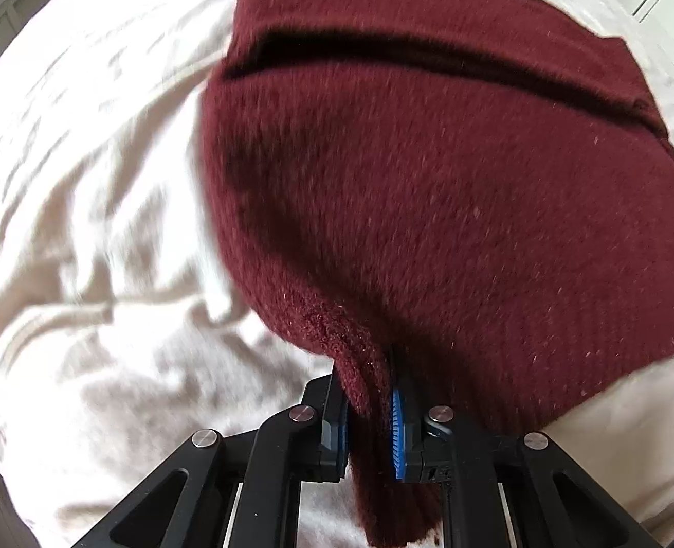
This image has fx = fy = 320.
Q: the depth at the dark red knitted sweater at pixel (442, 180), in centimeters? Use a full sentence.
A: The camera's distance to the dark red knitted sweater at pixel (442, 180) comes out to 15 cm.
